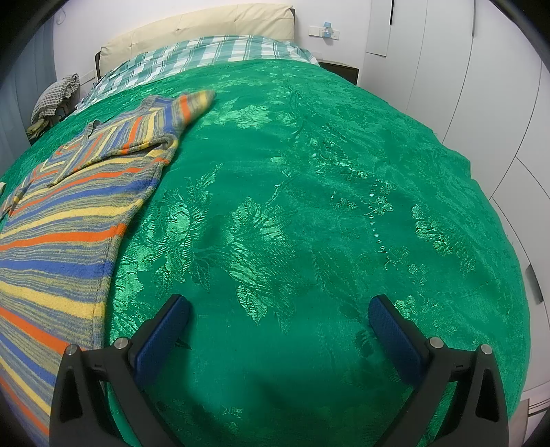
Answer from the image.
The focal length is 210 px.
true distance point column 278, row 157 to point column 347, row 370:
15.9 centimetres
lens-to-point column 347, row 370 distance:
8.3 centimetres
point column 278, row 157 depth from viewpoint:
16.8 centimetres
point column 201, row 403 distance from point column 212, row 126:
24.9 centimetres
